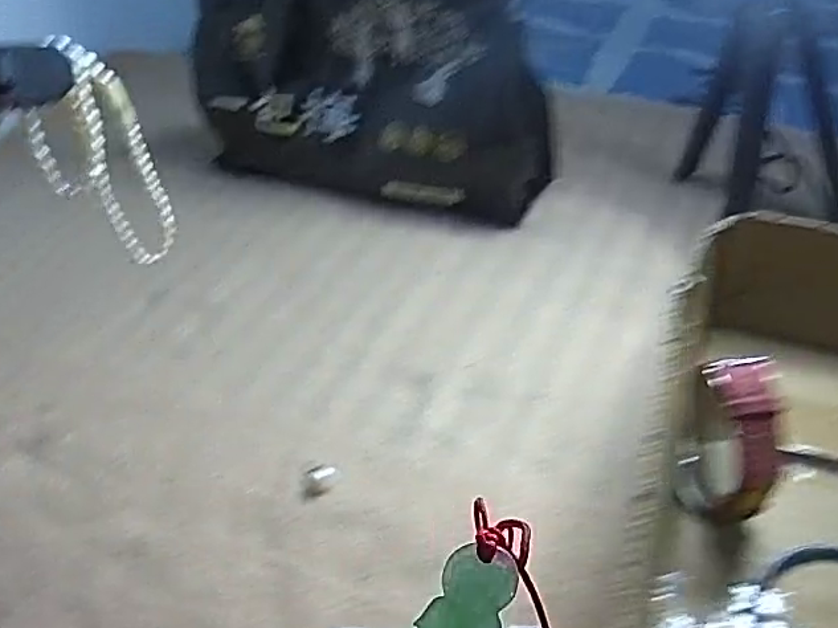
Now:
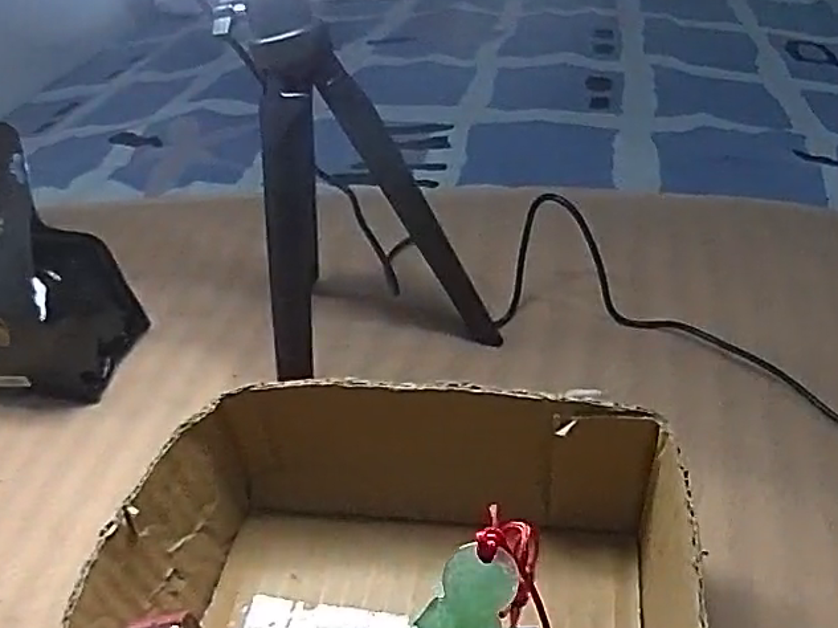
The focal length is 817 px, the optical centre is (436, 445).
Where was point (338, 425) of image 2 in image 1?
[808, 264]
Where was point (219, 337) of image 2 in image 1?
[621, 198]
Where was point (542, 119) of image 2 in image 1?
[833, 91]
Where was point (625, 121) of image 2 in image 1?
out of view
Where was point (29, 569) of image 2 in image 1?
[496, 343]
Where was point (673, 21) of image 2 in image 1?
out of view
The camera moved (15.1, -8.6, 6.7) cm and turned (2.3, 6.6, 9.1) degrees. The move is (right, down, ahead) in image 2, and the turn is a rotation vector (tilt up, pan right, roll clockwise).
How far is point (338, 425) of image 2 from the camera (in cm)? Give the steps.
Match in image 1: (808, 264)
Lens distortion: too large to triangulate
Depth ≈ 28.9 cm
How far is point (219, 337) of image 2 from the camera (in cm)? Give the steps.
Match in image 1: (621, 198)
Lens distortion: too large to triangulate
Depth ≈ 42.3 cm
